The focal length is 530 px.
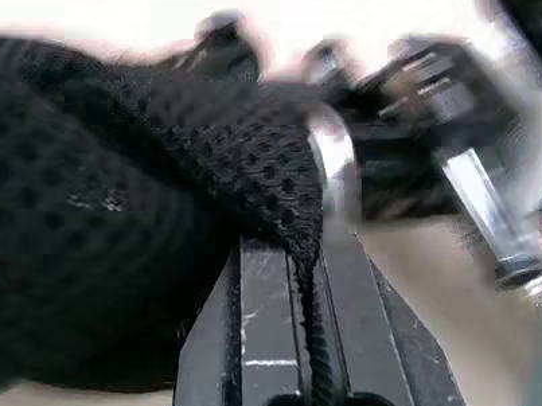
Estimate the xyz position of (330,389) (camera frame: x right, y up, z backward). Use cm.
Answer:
(0.7, -2.2, -6.3)

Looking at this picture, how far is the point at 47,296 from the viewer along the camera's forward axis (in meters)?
0.070

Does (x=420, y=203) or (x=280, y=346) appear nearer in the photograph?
(x=280, y=346)

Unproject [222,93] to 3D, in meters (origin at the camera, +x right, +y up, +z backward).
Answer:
(-0.009, 0.020, -0.096)

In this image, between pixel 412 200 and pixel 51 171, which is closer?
pixel 51 171

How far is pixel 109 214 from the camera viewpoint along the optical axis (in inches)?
2.90

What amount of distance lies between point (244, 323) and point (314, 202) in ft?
0.084

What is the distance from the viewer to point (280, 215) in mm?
80

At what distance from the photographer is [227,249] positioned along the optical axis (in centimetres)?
8.7

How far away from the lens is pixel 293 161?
89 millimetres

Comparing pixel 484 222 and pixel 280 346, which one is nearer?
pixel 280 346

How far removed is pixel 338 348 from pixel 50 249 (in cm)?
3.9

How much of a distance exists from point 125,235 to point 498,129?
0.376ft

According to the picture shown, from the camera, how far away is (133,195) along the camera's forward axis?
76mm

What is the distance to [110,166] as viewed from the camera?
0.247 ft

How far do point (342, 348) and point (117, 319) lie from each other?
34 mm

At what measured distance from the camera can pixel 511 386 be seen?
24.5 centimetres

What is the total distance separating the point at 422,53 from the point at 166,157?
9.9 cm

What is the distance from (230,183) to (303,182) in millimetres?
13

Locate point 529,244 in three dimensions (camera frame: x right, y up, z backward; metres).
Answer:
(0.066, -0.011, -0.139)

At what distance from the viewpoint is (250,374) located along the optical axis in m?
0.061
